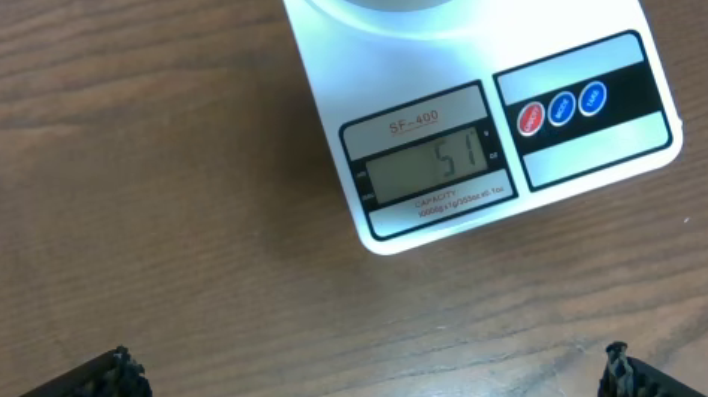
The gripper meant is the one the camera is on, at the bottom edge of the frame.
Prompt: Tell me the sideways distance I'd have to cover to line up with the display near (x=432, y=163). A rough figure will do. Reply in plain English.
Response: Maybe 0.03 m right.

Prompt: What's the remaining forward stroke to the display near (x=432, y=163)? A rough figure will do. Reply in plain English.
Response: Close to 0.13 m.

